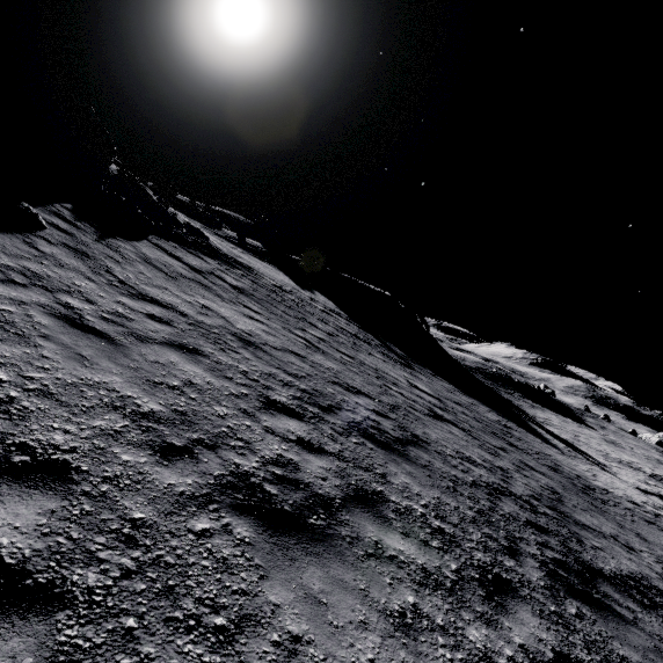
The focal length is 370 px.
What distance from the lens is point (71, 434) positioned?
3653 mm

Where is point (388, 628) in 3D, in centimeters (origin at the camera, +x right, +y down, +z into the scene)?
(54, 281, 354)

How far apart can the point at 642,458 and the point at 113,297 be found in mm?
54146

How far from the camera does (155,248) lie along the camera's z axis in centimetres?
1320

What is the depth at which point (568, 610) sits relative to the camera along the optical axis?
5.62 meters

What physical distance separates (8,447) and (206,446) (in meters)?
1.93

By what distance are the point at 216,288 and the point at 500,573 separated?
11228 millimetres

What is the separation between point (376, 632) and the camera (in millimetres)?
3424

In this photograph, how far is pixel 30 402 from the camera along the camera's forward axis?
3.74m

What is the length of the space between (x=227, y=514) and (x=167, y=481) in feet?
2.26

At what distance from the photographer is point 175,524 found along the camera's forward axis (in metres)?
3.34

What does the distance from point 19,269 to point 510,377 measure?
6327cm

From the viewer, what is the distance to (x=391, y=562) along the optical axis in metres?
4.45

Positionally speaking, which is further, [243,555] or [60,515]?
[243,555]

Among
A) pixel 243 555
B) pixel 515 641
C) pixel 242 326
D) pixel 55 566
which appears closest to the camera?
pixel 55 566

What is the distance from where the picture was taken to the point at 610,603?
6609 millimetres

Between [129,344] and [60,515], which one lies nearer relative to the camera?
[60,515]

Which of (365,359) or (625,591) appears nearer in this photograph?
(625,591)

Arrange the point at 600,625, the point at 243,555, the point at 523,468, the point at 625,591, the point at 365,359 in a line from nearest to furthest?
the point at 243,555 < the point at 600,625 < the point at 625,591 < the point at 523,468 < the point at 365,359

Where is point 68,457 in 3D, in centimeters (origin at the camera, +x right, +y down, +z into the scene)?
(-239, 114, 339)

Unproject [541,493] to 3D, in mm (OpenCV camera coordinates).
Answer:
(6257, 4811, 11103)

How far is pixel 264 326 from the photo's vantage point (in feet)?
39.1

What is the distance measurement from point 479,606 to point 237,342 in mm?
6715
